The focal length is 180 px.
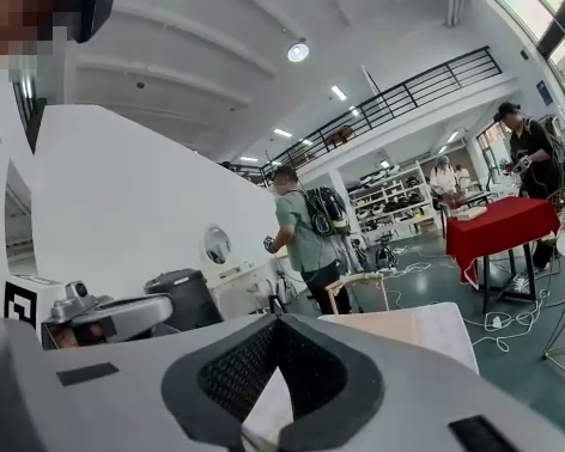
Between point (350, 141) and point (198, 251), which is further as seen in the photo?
point (350, 141)

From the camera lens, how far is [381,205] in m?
4.414

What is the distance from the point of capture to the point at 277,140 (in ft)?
21.160

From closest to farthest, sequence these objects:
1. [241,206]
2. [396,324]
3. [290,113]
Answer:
[396,324] < [241,206] < [290,113]

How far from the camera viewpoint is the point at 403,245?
354.6 cm

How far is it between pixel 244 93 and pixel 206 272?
5561 millimetres

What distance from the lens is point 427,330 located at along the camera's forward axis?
0.461m

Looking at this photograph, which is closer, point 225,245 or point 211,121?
point 225,245

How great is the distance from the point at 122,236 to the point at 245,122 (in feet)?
18.882

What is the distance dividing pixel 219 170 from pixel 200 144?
4541 millimetres

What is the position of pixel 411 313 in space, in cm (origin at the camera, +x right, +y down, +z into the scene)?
(50.7, 34.5, 58.7)

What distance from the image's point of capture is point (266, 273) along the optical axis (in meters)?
3.028

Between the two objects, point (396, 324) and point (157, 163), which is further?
point (157, 163)

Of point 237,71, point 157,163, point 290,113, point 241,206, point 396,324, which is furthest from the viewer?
point 290,113

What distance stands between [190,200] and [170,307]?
2.771 m

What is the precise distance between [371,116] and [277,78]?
302.2 centimetres

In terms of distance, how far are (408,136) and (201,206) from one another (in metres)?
4.811

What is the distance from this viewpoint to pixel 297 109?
5.409 meters

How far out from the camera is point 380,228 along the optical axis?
15.092 feet

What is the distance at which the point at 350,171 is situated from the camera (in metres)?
5.216

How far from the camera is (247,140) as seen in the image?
654.7 cm

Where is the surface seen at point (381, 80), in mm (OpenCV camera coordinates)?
(2676, -3915, 3761)

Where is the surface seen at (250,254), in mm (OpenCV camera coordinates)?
(-569, 506, 3193)
